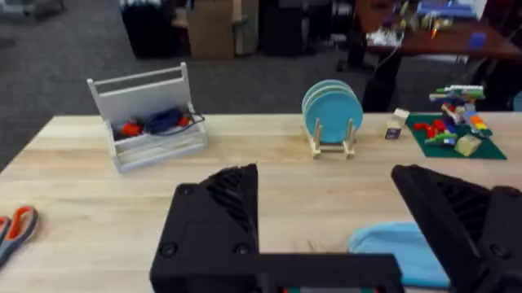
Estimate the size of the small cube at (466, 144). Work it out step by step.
True span ≈ 4.1 cm
Edge pixels: (461, 154), (472, 136)
Span in pixels = √((472 - 461)² + (154 - 136)²) = 21 px
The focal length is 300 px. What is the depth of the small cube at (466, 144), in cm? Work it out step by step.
Depth = focal length × true span / span in pixels = 300 × 4.1 / 21 = 58.6 cm
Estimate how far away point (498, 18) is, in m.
2.443
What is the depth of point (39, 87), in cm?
280.1
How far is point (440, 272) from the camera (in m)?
0.375
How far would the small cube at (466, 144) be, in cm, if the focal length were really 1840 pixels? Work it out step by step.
Depth = focal length × true span / span in pixels = 1840 × 4.1 / 21 = 359.2 cm
